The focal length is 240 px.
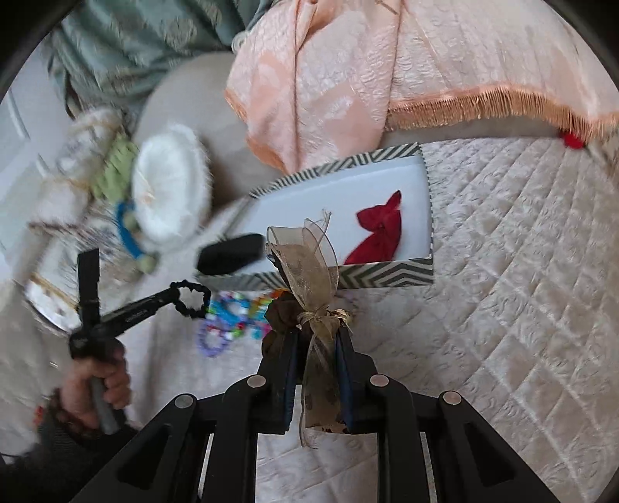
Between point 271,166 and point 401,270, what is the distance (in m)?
0.444

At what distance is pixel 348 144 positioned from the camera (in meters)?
0.396

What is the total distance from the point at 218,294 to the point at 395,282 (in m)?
0.257

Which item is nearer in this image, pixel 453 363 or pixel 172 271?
pixel 453 363

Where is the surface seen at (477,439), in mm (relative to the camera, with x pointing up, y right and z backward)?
(-48, 48, -44)

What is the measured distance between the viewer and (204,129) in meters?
0.514

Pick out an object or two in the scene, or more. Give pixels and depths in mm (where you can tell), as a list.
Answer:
- sheer tan ribbon bow (310, 255): 123 mm
- brown scrunchie (281, 313)
- quilted bedspread (503, 271): 156 mm
- peach fringed throw (445, 77)
- black scrunchie (192, 300): 312 mm
- red bow (377, 232): 232 mm

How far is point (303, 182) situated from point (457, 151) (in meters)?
0.275

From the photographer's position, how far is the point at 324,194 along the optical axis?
1.231ft

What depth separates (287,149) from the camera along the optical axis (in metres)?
0.457

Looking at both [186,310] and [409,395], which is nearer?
[409,395]

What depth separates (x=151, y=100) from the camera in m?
0.479

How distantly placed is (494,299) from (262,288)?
0.244m

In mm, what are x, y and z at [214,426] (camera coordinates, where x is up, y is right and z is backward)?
(-49, -31, -61)

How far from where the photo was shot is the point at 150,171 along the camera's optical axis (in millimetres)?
522

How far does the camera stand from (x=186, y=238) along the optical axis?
582 millimetres

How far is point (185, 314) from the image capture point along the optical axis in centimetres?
30.5

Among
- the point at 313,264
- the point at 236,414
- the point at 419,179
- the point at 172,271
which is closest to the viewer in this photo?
the point at 236,414
